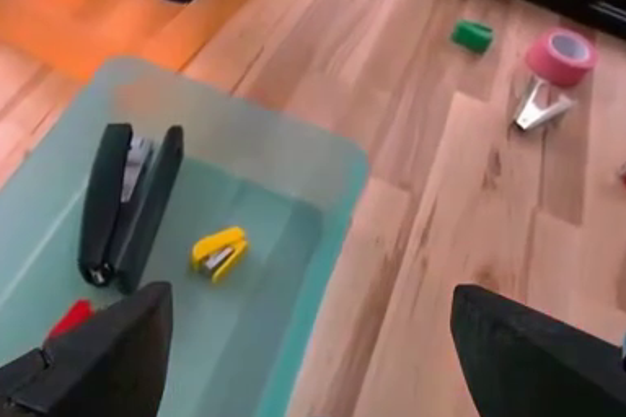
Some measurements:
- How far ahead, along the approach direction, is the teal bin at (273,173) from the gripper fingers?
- roughly 29.1 cm
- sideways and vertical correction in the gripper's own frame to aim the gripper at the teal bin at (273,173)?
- left by 0.7 cm, down by 4.3 cm
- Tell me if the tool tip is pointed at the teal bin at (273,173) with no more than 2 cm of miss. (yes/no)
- no
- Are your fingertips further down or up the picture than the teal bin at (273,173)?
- down
